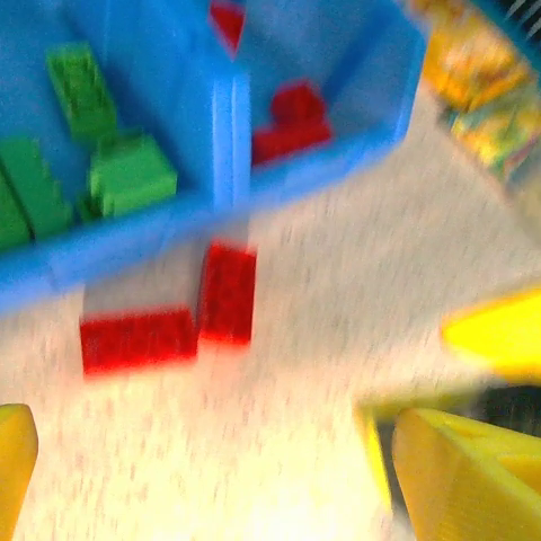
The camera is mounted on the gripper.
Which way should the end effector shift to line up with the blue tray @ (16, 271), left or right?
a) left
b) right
a
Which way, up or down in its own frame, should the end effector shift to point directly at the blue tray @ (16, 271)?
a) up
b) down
b
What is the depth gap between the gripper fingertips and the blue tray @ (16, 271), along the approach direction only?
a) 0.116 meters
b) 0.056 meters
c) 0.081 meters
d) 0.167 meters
a
